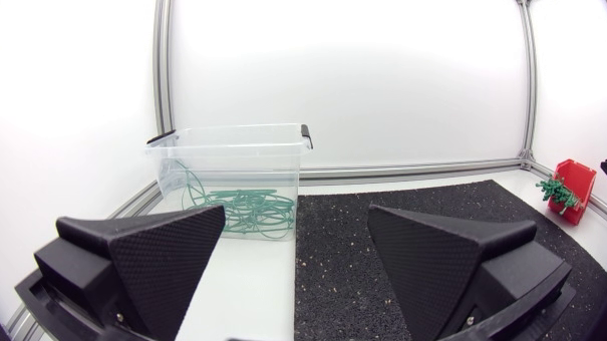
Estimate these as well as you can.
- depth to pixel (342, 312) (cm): 22.7
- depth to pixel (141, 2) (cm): 35.0
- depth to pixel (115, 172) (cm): 37.4
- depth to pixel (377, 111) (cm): 58.8
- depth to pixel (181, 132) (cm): 44.7
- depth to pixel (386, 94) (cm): 57.2
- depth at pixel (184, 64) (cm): 52.5
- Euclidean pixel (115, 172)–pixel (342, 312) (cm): 50.2
